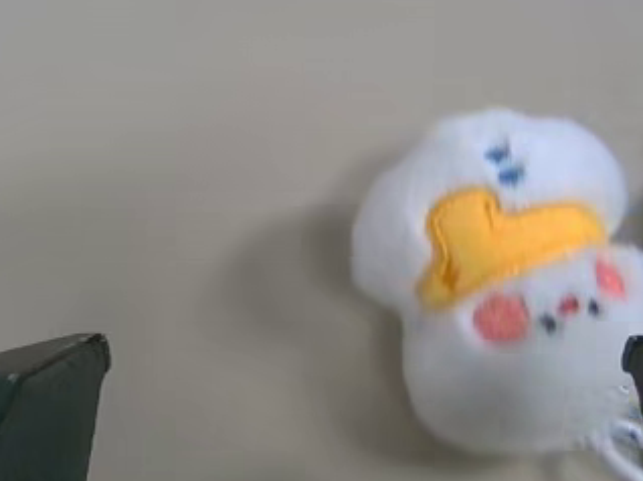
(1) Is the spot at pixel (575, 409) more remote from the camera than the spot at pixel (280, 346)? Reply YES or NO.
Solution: NO
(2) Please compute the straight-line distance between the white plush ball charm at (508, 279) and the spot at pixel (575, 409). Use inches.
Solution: 1.0 in
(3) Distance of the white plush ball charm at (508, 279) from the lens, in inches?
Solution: 5.4 in
